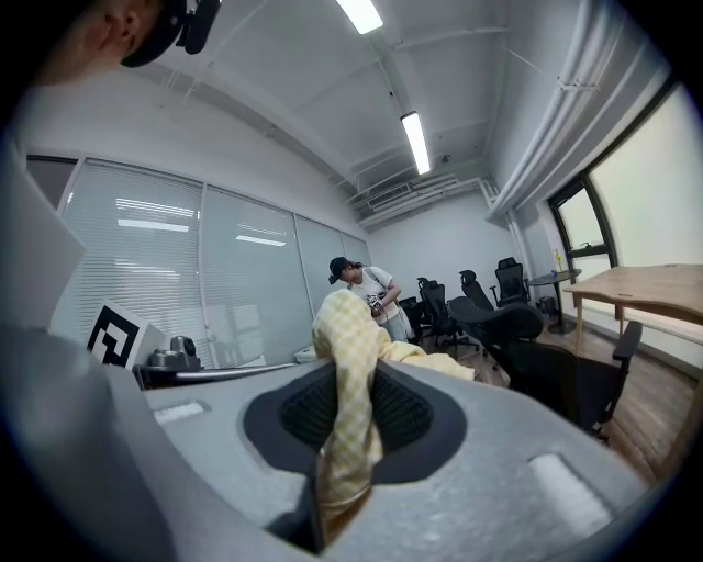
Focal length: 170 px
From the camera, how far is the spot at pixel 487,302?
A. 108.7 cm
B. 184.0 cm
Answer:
B. 184.0 cm
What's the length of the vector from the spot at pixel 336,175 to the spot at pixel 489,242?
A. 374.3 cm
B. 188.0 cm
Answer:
A. 374.3 cm
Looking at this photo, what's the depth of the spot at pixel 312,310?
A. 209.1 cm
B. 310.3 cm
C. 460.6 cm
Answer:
A. 209.1 cm
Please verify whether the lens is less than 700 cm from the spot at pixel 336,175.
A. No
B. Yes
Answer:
B. Yes
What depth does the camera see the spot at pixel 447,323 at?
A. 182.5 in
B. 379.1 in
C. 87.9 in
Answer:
C. 87.9 in
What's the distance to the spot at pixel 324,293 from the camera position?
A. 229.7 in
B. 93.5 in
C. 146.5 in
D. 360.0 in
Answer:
B. 93.5 in
